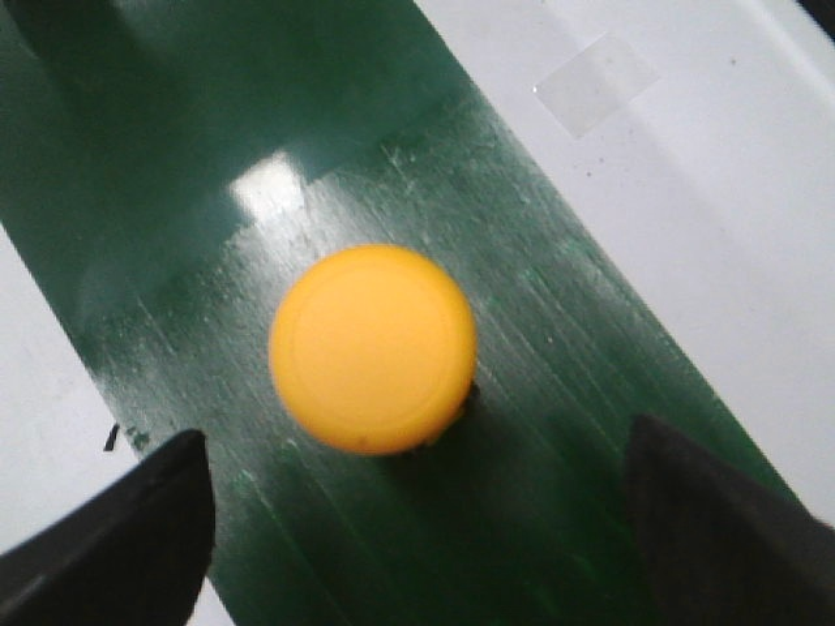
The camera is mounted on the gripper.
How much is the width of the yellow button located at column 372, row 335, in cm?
My estimate is 4 centimeters.

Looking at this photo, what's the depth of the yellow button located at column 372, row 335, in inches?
It's about 4 inches away.

